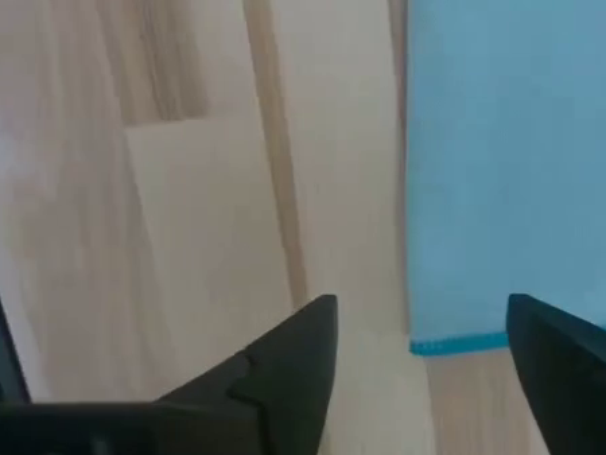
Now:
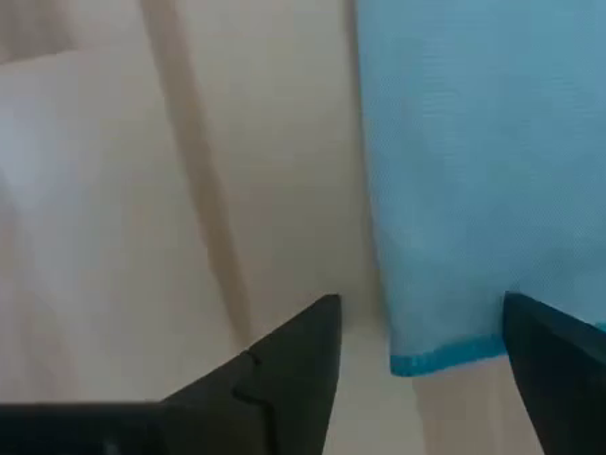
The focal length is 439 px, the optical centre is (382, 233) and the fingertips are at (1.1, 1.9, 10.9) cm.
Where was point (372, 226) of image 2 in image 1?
[405, 245]
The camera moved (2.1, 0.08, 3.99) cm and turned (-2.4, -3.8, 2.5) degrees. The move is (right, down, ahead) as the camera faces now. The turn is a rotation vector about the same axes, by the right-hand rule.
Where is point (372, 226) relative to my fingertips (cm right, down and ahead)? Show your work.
In image 1: (405, 245)
Lens distortion: small
With the camera's turn undone = (405, 245) rotated by (2.4, 3.8, -2.5) degrees = (434, 225)
Parallax in x = 434 - 372 = 62 px
Pixels from centre = 434 - 382 = 52 px
Depth = (focal length * move right - pixels from centre * move ahead) / parallax = (439 * 2.1 - 52 * 3.99) / 62 = (921.9 - 207.48) / 62 = 714.42 / 62 = 11.5 cm
Right of the camera = (x - centre x) * depth / focal length = (372 - 382) * 11.5 / 439 = -0.3 cm
Down from the camera = (y - centre y) * depth / focal length = (226 - 233) * 11.5 / 439 = -0.2 cm
Offset = (right, down, depth) - fingertips = (-0.3, -0.2, 11.5) - (1.1, 1.9, 10.9) = (-1.4, -2.1, 0.6) cm
Would closing now pinch that exact spot? maybe
